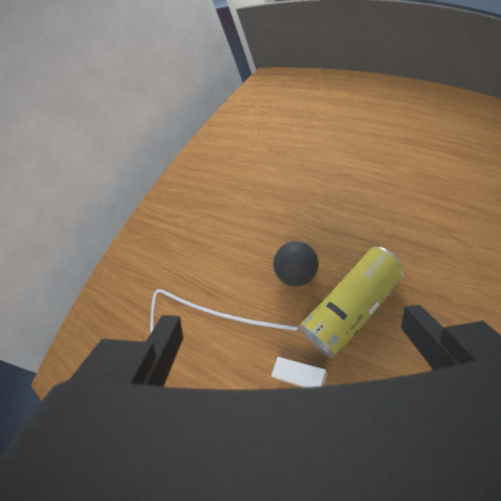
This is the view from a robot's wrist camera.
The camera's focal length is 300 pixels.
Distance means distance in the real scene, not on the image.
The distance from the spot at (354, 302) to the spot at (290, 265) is 3 in.
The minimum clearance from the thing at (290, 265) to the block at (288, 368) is 4 in.
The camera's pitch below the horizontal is 54°.
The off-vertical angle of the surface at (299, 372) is 90°.
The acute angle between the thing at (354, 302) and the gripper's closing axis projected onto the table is 41°.
